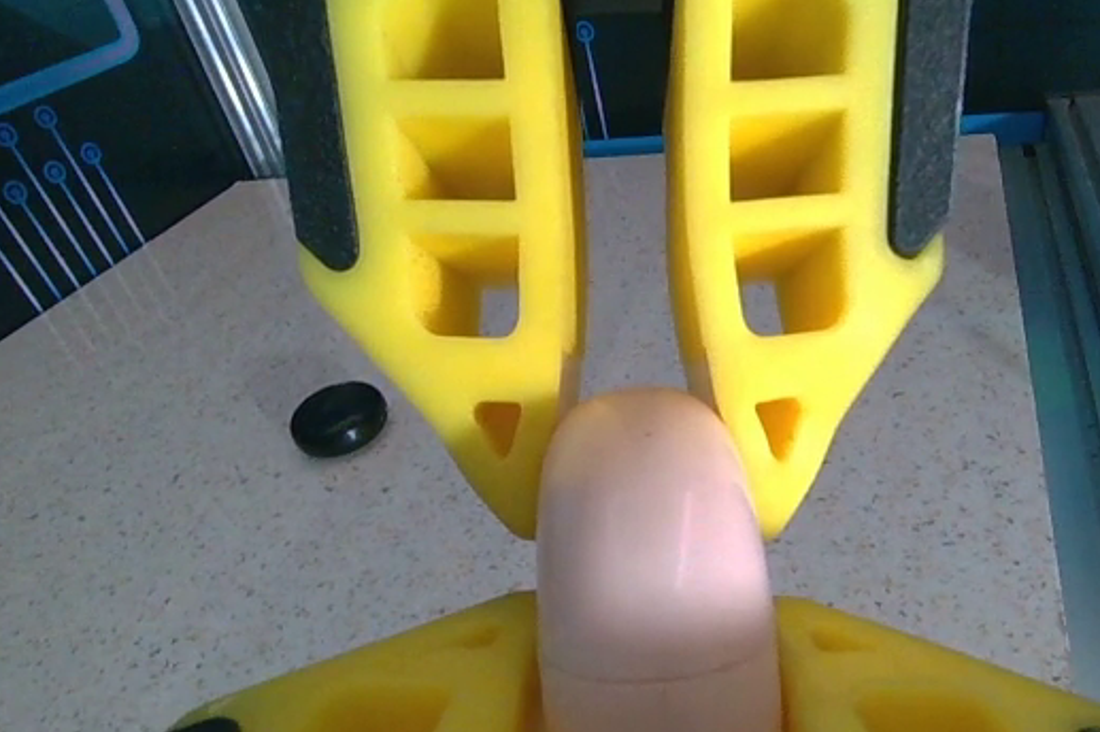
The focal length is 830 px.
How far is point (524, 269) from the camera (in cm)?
7.8
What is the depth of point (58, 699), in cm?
32.5
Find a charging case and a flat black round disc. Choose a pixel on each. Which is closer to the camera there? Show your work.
Charging case: at (658, 656), depth ≈ 6.2 cm
Flat black round disc: at (339, 420), depth ≈ 41.6 cm
Comparison: 6.2 < 41.6
Answer: charging case
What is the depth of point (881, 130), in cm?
7.7
